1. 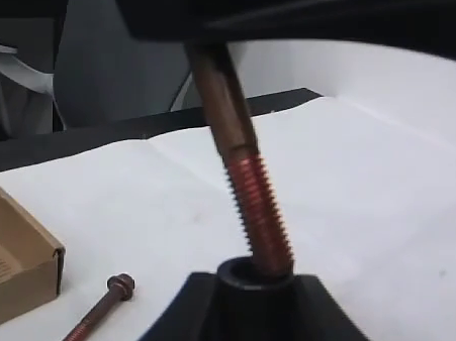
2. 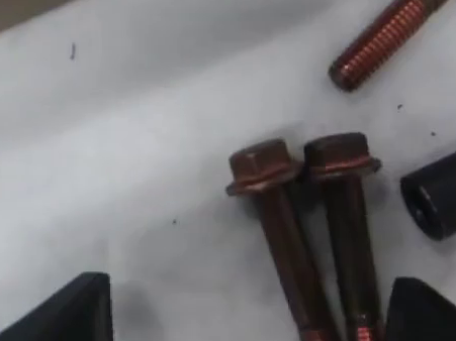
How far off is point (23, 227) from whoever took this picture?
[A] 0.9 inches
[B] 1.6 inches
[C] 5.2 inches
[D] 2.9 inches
C
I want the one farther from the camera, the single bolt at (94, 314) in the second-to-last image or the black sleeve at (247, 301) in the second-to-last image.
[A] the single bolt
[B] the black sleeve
A
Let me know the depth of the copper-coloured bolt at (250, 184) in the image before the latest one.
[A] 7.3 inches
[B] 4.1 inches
B
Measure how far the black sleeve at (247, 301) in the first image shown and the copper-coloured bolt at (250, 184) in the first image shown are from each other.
1.0 inches
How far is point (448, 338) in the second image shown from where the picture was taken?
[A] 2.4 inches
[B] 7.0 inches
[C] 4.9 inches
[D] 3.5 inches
D
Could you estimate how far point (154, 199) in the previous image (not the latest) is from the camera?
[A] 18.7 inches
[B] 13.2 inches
A
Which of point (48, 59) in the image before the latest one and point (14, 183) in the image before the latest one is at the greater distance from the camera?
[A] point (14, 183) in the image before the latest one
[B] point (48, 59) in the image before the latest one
B
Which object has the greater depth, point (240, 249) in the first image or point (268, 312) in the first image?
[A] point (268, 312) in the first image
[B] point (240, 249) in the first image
B
